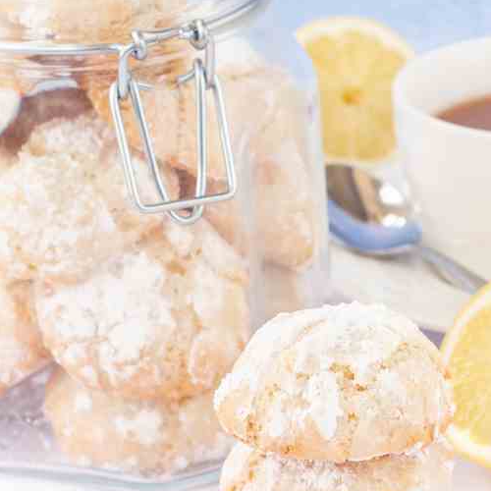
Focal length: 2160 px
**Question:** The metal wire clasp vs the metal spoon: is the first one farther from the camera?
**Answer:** No

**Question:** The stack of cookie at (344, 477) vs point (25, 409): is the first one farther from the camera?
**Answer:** No

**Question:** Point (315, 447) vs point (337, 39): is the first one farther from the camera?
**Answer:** No

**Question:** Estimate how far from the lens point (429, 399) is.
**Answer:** 53.1 cm

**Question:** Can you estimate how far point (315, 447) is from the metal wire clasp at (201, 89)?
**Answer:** 11.0 cm

